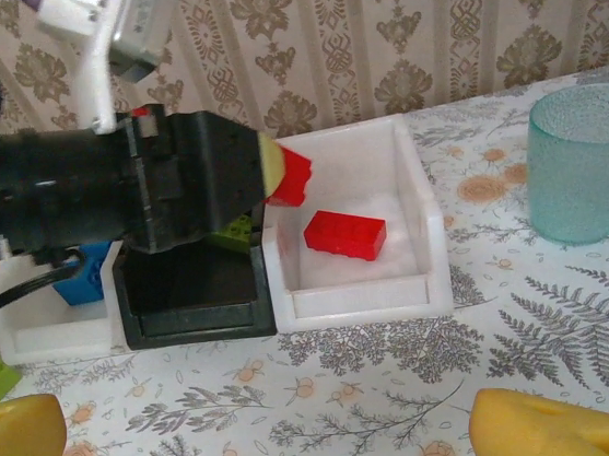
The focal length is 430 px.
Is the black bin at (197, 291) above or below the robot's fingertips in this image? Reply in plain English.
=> In the image, the black bin at (197, 291) is above the robot's fingertips.
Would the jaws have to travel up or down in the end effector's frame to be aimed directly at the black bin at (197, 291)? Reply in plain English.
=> In the tool frame, the vertical direction toward the black bin at (197, 291) is down.
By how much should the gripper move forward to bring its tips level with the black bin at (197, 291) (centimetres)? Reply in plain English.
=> The along-axis distance from the fingertips to the black bin works out to 27.6 cm.
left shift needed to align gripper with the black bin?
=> yes
